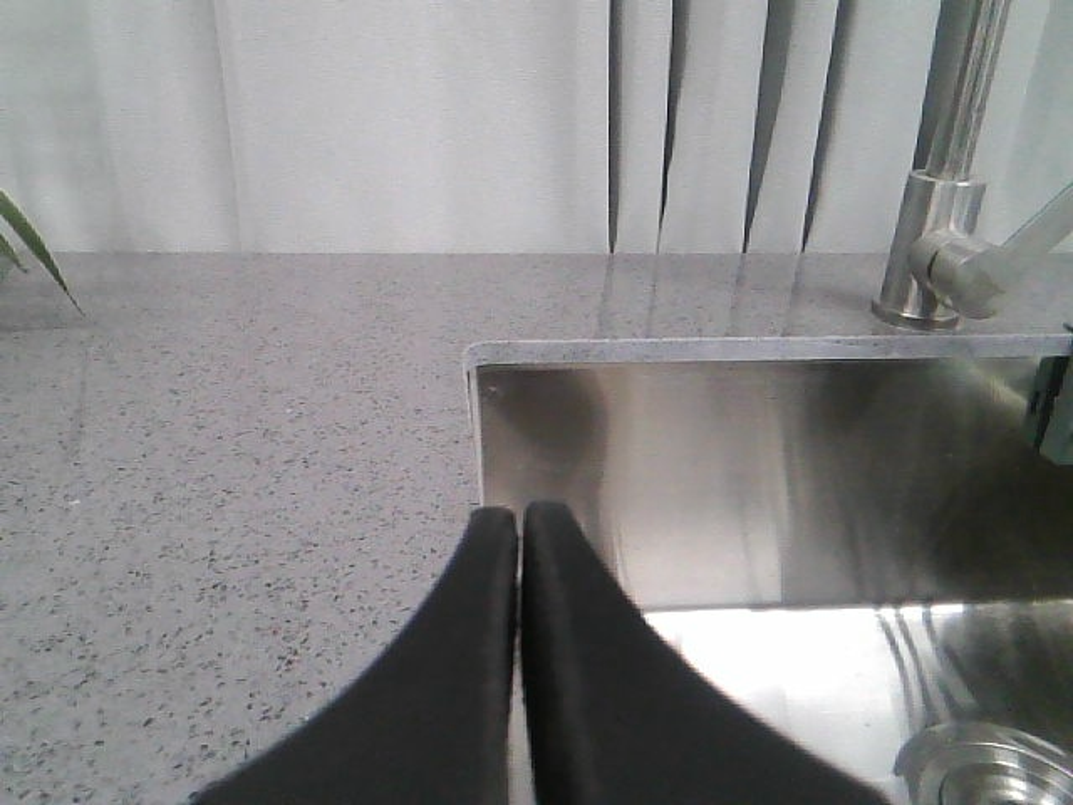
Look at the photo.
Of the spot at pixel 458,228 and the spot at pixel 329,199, the spot at pixel 329,199 is higher.
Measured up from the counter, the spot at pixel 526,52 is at 5.7 inches.
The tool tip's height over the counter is 4.3 inches.
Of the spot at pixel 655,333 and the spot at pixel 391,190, the spot at pixel 655,333 is lower.
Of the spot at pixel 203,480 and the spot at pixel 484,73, the spot at pixel 203,480 is lower.
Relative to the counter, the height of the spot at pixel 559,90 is 4.7 inches.
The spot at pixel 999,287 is 1.8 inches above the counter.
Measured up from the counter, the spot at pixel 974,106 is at 5.2 inches.
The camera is 7.4 inches above the counter.
